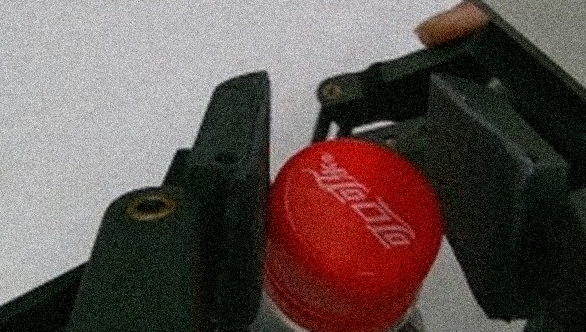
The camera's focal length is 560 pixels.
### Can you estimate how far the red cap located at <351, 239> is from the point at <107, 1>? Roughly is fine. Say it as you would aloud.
thirty-three centimetres

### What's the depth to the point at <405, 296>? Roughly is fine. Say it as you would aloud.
nine centimetres

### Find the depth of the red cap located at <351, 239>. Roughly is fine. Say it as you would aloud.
ten centimetres

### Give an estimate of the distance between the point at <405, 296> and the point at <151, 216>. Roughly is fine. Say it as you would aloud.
four centimetres

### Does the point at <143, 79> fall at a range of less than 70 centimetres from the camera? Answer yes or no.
yes

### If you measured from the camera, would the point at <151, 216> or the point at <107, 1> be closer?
the point at <151, 216>

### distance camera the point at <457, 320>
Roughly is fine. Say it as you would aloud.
twenty-nine centimetres

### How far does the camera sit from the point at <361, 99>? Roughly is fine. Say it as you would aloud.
seventeen centimetres

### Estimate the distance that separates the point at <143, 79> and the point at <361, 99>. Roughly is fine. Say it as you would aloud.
twenty-one centimetres

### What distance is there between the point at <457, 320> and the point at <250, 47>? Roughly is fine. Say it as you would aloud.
twenty-one centimetres

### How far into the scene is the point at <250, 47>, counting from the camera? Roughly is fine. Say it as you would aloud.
thirty-seven centimetres

